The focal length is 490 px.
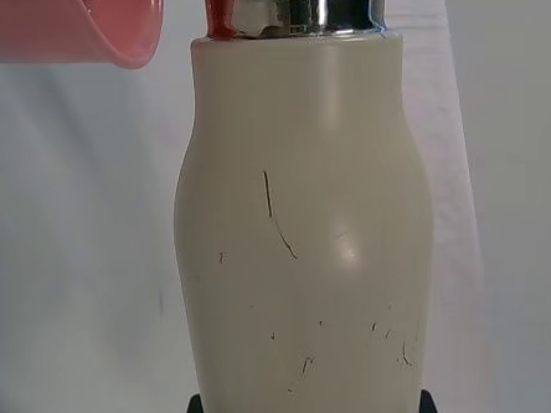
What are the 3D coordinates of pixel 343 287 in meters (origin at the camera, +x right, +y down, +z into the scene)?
(0.016, 0.019, 0.113)

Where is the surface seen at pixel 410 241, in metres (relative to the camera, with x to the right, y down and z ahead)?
(0.033, 0.008, 0.117)

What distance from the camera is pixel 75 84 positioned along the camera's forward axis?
0.265m

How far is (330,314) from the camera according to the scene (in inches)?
4.55

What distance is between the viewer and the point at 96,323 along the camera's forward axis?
261 mm

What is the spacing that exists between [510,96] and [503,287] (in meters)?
0.275

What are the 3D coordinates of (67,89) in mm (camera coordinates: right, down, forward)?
(-105, -59, 256)

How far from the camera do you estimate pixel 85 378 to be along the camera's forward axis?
0.243 m

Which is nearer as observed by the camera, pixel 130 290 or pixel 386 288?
pixel 386 288

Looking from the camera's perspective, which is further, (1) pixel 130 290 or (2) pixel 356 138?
(1) pixel 130 290

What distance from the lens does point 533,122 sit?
2.279 feet

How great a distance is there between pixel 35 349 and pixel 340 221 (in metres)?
0.161

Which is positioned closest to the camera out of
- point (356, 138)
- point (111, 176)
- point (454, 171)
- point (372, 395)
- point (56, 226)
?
point (356, 138)

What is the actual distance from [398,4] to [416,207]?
0.639 m

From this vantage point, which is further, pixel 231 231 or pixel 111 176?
pixel 111 176

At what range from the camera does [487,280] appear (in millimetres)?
691

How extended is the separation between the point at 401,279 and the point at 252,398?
0.170 ft

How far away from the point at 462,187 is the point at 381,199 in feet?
1.724

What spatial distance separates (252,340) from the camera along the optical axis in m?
0.122

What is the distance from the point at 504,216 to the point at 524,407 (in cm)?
28.0

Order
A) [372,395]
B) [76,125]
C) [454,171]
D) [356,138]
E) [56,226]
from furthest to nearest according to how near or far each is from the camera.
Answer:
1. [454,171]
2. [76,125]
3. [56,226]
4. [372,395]
5. [356,138]

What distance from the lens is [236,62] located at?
0.105m

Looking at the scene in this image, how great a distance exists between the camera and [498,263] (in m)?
0.689
